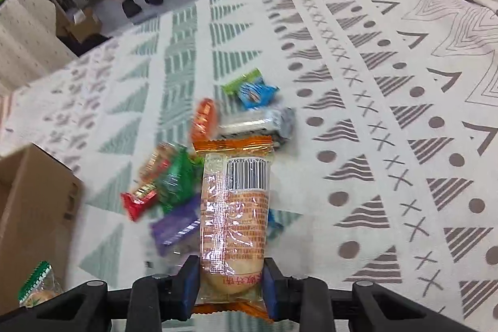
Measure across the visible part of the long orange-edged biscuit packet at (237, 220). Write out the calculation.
Real span ~ 3.1 cm
Edge pixels: (200, 221), (267, 220)
Span in pixels = sqrt((267 - 200)**2 + (221 - 220)**2) = 67 px
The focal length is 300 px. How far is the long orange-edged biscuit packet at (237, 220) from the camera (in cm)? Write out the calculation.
Distance from the camera = focal length * real span / span in pixels = 300 * 3.1 / 67 = 13.9 cm
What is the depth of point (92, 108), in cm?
46.9
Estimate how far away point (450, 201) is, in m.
0.204
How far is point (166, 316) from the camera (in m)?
0.094
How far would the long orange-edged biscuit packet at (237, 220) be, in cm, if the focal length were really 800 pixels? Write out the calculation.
Distance from the camera = focal length * real span / span in pixels = 800 * 3.1 / 67 = 37.0 cm
